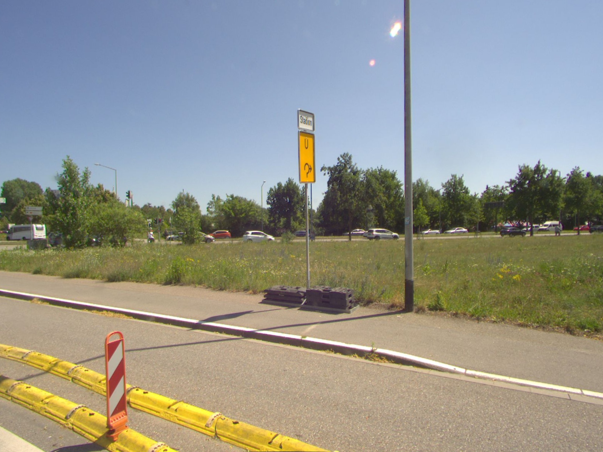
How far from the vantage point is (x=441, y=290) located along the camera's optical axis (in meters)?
7.90

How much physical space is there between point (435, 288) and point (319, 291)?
8.20ft

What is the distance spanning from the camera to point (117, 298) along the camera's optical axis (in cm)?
796

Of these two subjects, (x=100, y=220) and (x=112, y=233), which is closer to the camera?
(x=100, y=220)

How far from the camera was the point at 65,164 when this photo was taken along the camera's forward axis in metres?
23.5

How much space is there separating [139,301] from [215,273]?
265 centimetres

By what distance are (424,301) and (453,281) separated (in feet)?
11.4

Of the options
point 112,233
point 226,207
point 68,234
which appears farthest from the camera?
point 226,207

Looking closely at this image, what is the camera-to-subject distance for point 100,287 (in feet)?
30.9

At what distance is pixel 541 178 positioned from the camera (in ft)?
180

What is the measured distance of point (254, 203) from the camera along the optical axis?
75.8 m

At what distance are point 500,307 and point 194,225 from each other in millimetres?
28516

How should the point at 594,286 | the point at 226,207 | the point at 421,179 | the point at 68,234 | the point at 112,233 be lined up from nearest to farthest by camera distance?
1. the point at 594,286
2. the point at 68,234
3. the point at 112,233
4. the point at 226,207
5. the point at 421,179

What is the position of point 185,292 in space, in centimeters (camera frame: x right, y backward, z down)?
(-271, -848, 150)

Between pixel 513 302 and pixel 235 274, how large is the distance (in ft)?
19.6

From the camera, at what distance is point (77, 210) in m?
23.8

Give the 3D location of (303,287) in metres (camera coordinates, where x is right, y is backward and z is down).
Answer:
(0.05, -8.28, 1.33)

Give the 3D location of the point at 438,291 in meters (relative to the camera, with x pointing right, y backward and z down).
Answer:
(2.84, -7.81, 1.32)

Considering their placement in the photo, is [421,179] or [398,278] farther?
[421,179]

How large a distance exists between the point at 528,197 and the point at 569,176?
42.1 feet

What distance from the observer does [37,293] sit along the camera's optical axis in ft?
28.8

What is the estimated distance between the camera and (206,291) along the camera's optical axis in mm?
8666

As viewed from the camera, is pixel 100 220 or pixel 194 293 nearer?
pixel 194 293
